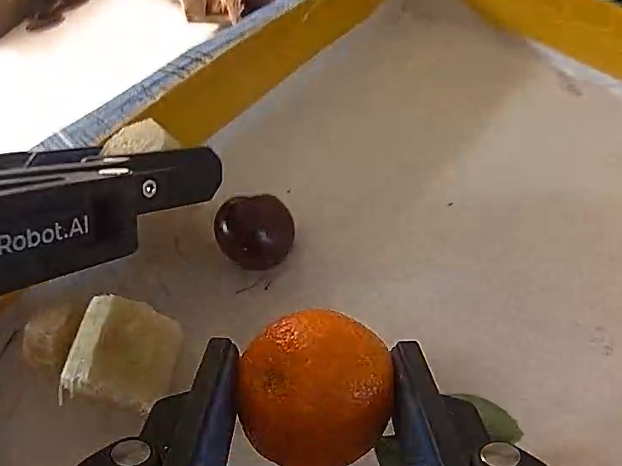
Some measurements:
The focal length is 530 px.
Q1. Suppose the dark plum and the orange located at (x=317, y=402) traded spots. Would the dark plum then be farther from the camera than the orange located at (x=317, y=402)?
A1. no

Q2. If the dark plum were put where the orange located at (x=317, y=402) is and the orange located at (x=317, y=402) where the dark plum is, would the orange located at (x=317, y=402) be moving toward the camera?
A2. no

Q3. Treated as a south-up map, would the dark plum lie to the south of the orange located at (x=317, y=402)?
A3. yes

